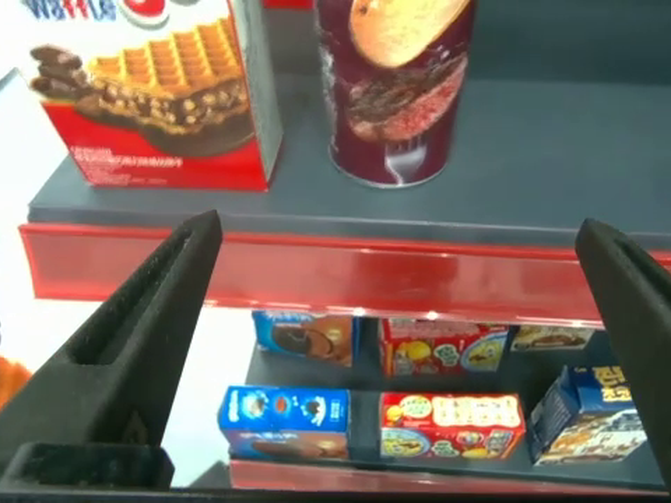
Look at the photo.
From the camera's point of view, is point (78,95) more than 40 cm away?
No
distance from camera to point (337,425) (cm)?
44.0 cm or so.
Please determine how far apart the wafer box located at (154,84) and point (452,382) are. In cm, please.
Looks like 46.7 cm.
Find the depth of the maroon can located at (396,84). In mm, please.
Close to 185 mm.
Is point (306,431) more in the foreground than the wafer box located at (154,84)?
No
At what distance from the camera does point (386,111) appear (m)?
The camera is 0.194 m from point (386,111).
